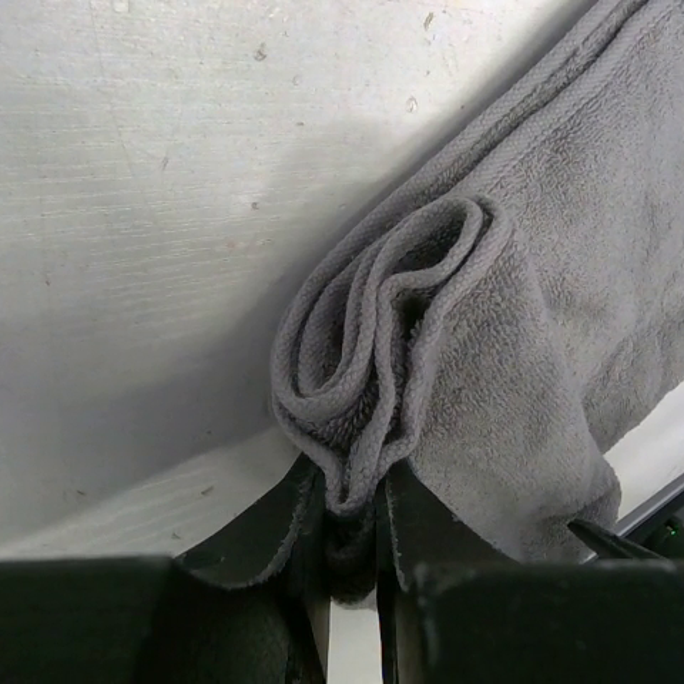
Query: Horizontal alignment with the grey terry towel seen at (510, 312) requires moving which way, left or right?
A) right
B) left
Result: A)
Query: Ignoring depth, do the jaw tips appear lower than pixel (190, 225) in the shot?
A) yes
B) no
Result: A)
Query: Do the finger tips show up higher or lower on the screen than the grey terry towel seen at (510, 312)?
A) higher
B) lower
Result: B)
